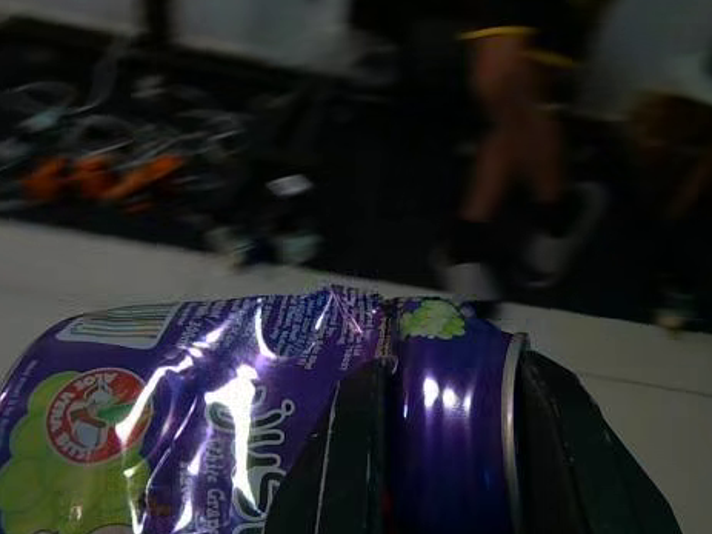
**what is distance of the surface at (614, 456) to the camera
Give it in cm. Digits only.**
7.5

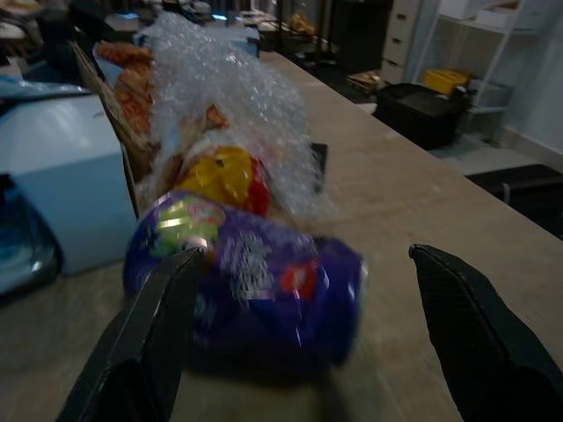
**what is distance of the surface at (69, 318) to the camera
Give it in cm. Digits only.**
16.1

